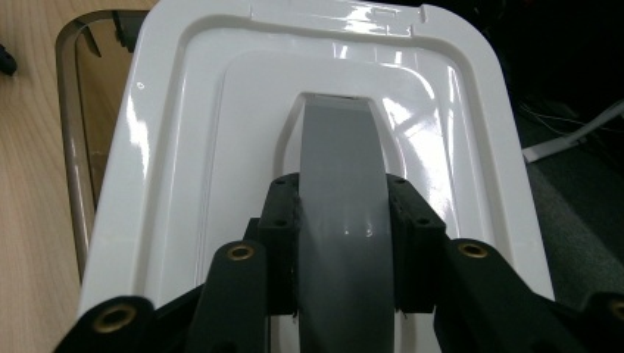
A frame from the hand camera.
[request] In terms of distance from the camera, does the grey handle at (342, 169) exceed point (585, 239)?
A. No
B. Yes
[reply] A
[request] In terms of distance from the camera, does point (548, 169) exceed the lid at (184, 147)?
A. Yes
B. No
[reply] A
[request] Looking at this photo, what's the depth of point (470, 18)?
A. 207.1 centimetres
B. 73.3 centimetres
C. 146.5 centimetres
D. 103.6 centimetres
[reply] C
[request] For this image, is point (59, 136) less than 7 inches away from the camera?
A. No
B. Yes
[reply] A
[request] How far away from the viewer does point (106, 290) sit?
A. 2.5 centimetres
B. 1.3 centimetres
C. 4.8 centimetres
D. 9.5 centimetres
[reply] D
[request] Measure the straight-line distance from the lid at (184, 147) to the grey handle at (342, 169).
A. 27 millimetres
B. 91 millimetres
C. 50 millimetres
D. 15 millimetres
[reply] B
